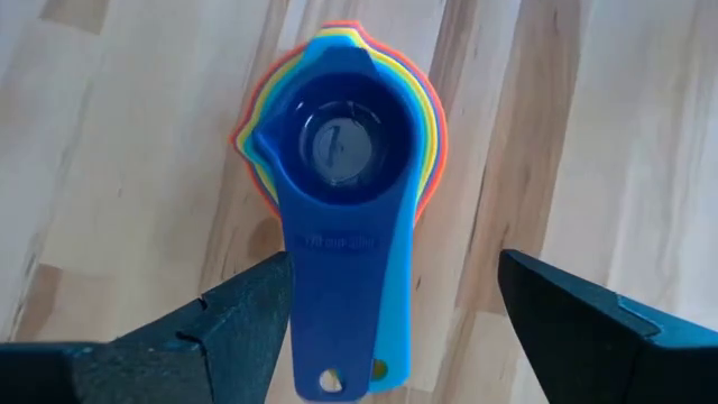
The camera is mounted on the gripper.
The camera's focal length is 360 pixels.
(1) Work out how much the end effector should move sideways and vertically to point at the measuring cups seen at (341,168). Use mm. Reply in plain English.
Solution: That's 21 millimetres to the left and 19 millimetres up.
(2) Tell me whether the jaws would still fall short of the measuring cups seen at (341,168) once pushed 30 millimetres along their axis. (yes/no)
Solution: Yes
